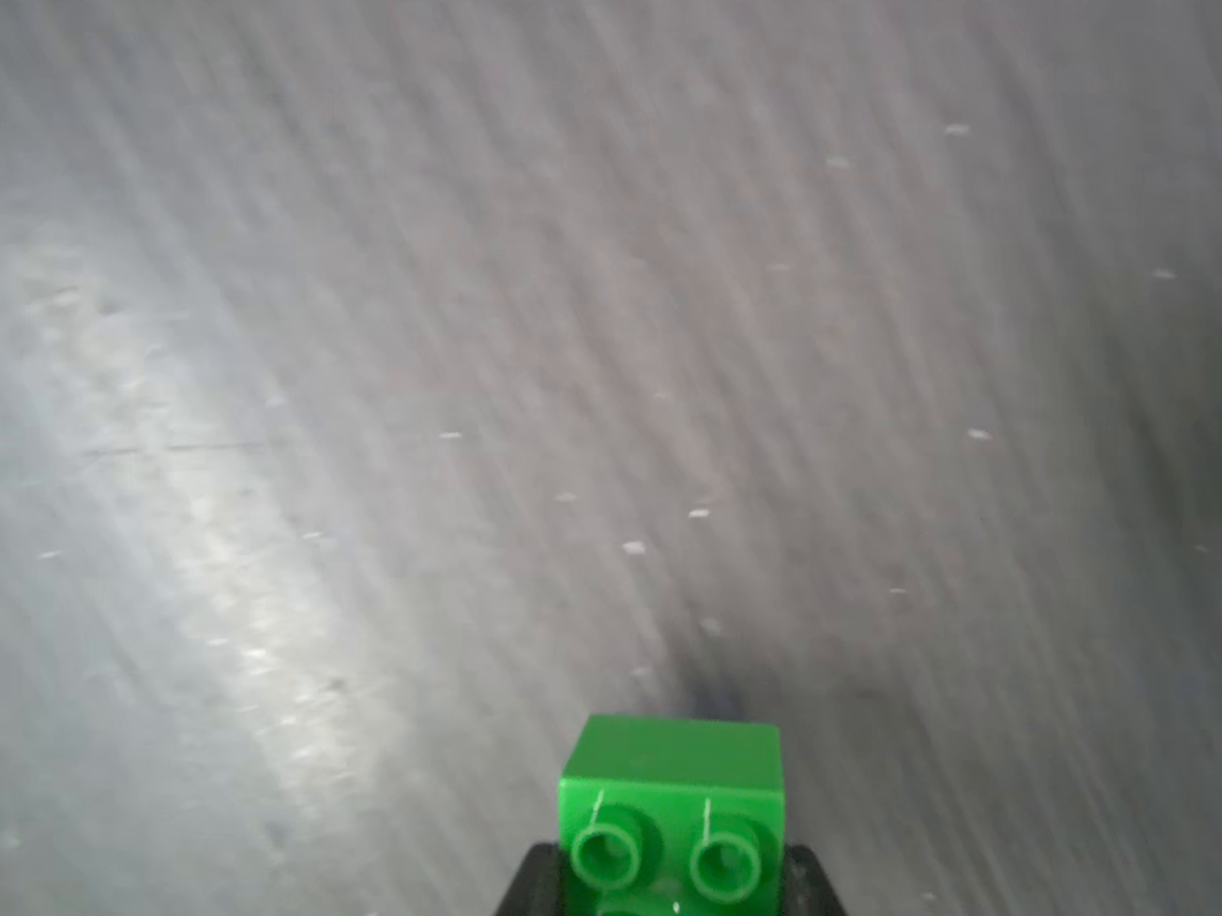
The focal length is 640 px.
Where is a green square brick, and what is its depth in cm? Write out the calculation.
Location: (673, 787)
Opposite edges: (565, 858), (780, 871)
Apparent span = sqrt((780 - 565)^2 + (871 - 858)^2) = 215 px
Real span: about 2.9 cm
Depth = focal length * real span / apparent span = 640 * 2.9 / 215 = 8.6 cm
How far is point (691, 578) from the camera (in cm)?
12.5
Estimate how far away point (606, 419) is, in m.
0.120
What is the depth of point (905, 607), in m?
0.129
